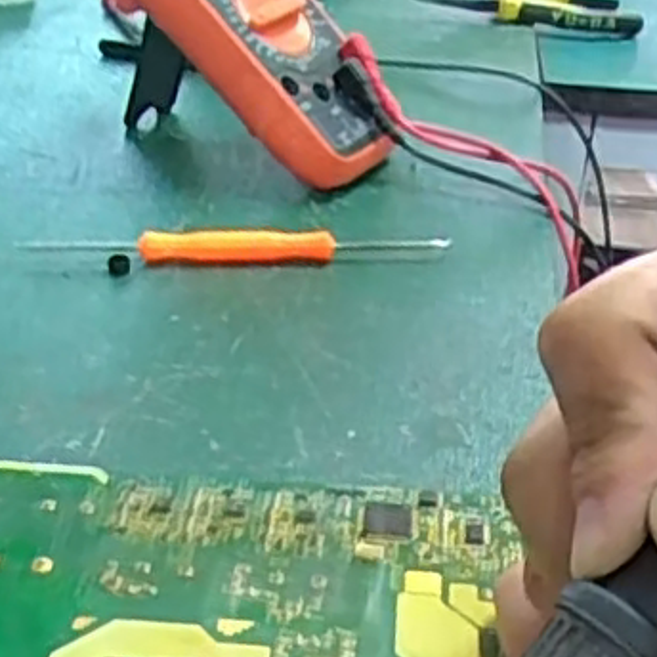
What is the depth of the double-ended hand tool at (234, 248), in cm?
46.3
